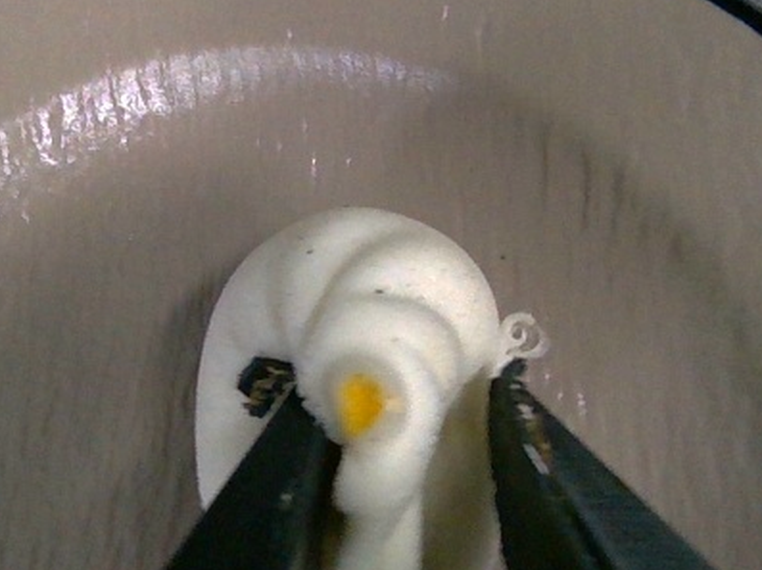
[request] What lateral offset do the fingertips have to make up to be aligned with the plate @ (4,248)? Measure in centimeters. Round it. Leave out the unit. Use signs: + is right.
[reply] -7
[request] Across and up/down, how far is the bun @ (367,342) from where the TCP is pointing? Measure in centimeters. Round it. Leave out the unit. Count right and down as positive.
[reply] 0, -2
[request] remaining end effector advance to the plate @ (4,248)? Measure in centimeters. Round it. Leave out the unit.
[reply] 5
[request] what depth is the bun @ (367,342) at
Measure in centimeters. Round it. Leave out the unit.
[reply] 8
